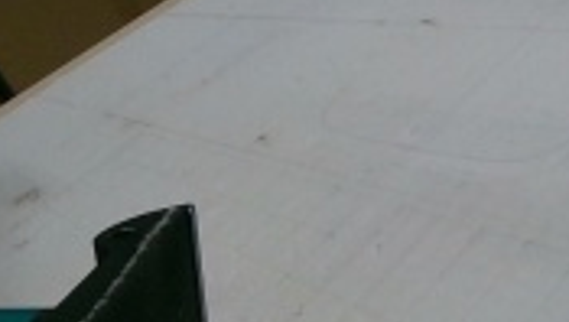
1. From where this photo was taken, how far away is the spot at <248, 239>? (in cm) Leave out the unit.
30.3
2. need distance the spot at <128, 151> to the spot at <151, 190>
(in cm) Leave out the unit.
6.5
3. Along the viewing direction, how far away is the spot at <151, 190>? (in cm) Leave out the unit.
38.0
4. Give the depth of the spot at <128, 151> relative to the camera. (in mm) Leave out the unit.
437
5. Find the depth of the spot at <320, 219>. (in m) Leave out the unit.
0.291
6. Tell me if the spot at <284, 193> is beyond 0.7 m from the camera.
No
